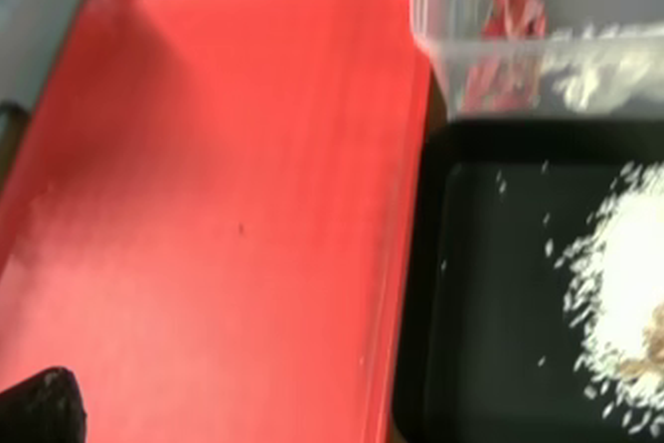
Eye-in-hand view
L/R of the red tray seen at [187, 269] w.r.t. gripper - Left.
the red tray approach-axis distance ahead of gripper - 27.4 centimeters.
